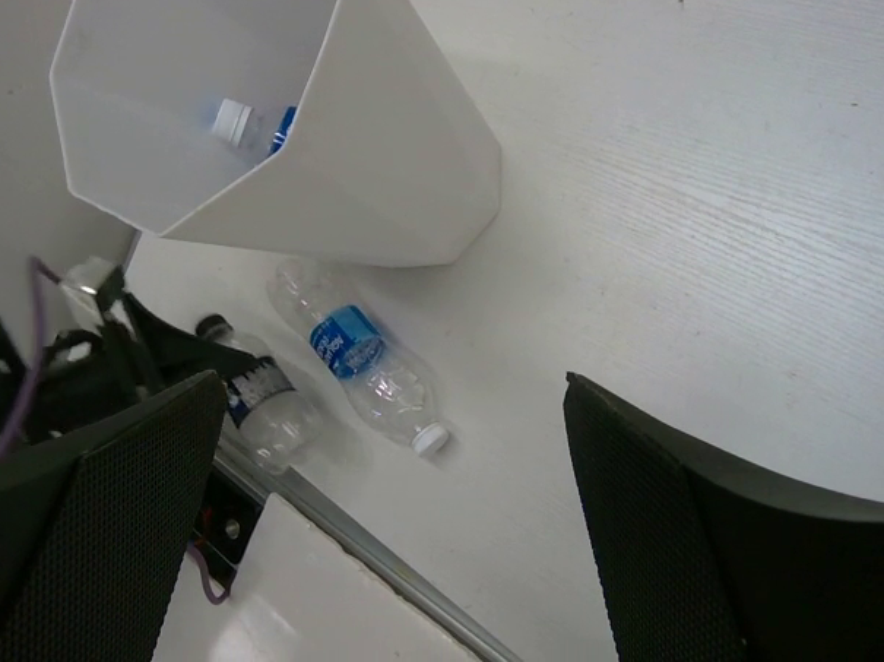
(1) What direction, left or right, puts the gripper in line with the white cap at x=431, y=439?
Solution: right
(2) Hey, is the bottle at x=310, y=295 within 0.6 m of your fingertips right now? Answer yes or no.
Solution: yes
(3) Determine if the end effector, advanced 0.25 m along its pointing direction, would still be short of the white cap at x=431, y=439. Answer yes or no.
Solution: no
